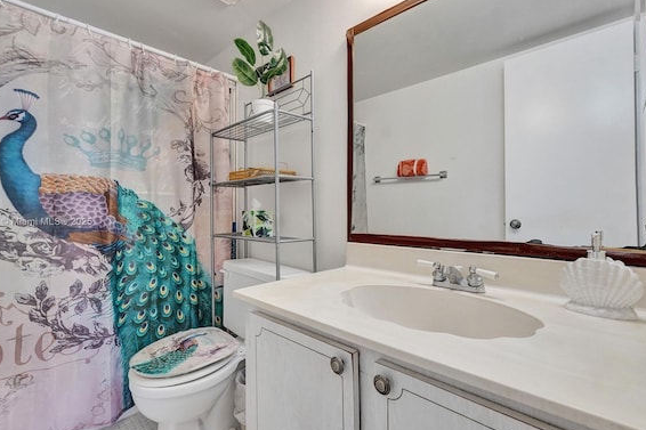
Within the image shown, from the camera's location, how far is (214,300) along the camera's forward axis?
1.74 meters

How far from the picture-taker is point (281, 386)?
2.49 feet

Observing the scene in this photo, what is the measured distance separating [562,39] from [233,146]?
167cm

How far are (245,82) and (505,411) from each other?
1.57 metres

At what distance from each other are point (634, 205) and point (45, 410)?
7.42 ft

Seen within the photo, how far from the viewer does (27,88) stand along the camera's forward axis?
1253 mm

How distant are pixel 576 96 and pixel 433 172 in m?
0.41

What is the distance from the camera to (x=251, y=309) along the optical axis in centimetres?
88

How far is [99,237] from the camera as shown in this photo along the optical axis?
1.39 metres

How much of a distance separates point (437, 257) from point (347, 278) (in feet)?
1.06

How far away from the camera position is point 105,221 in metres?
1.41

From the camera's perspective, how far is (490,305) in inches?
32.3

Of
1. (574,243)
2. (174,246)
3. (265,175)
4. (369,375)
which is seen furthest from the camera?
(174,246)

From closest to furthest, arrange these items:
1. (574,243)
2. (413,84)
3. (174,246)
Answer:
(574,243) → (413,84) → (174,246)

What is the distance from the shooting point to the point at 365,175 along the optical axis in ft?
4.09

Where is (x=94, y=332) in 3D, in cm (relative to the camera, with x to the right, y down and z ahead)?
(-112, 57, 136)

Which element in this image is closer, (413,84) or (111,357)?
(413,84)

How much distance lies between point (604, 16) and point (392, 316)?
100 centimetres

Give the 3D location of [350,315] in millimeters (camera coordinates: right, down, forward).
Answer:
(66, 243, 703)

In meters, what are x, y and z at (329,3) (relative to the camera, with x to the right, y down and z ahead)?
(0.03, -0.99, 1.41)

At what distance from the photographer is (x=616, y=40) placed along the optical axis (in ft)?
2.55

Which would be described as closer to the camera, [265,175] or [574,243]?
[574,243]

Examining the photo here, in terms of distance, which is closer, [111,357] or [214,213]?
[111,357]
